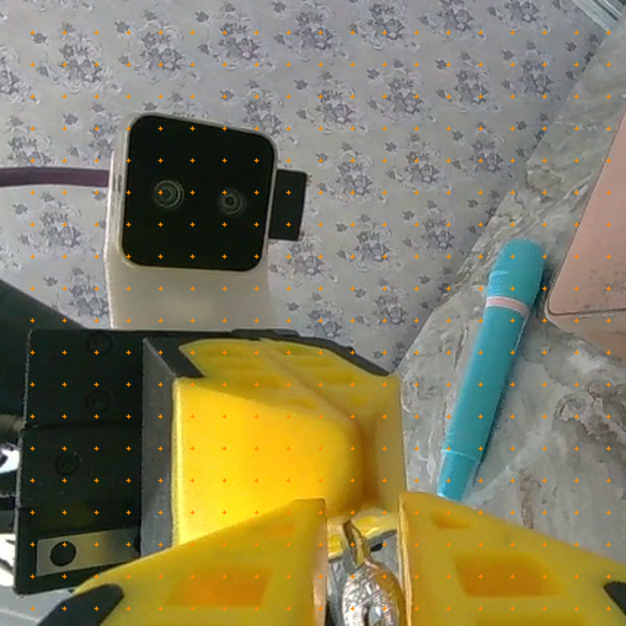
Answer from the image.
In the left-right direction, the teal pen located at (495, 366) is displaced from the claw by 12 centimetres to the right.
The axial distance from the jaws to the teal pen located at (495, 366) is 35 centimetres.
